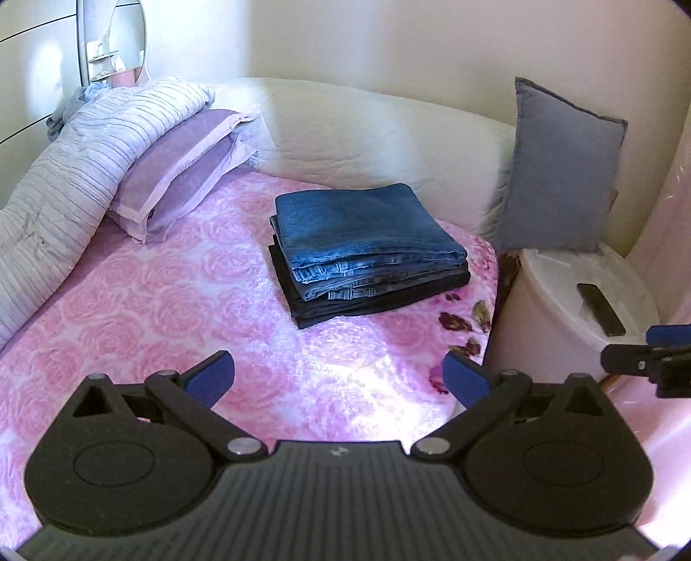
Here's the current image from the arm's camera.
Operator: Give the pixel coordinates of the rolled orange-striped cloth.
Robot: I don't see any rolled orange-striped cloth in this image.
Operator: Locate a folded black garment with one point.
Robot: [380, 298]
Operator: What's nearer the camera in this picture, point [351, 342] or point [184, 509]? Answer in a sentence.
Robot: Of point [184, 509] and point [351, 342], the one nearer the lens is point [184, 509].
